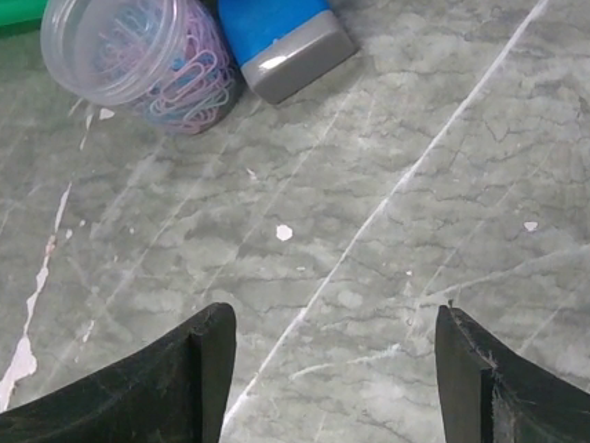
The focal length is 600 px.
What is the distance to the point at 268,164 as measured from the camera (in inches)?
10.16

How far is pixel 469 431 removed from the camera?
0.099 metres

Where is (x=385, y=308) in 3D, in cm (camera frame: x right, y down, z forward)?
(3.5, 3.3, 22.7)

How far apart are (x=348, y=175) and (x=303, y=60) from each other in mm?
49

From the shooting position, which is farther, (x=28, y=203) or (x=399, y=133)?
(x=28, y=203)

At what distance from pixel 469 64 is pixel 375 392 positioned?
0.132 meters

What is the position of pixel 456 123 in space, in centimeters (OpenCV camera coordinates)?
(6.3, -3.8, 22.7)

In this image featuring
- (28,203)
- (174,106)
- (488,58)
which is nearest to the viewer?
(488,58)

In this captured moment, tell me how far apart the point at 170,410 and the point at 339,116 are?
171mm

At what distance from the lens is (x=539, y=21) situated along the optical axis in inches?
8.68

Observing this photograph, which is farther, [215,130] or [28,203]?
[28,203]

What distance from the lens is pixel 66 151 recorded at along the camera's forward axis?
0.304m

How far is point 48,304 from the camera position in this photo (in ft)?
0.965

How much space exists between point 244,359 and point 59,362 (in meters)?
0.096

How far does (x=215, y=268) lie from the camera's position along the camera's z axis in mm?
260

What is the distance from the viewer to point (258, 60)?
24.1cm

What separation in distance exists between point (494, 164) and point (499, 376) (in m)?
0.143

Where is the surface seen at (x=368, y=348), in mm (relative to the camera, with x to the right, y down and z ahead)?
(29, 49, 227)

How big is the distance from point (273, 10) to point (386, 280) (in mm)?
116

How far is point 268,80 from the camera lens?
0.797 ft

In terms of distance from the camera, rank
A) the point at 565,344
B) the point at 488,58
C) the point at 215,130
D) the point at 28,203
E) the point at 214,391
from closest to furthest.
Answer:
1. the point at 214,391
2. the point at 565,344
3. the point at 488,58
4. the point at 215,130
5. the point at 28,203

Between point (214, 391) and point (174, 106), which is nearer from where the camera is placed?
point (214, 391)

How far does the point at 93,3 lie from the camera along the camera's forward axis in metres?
0.245
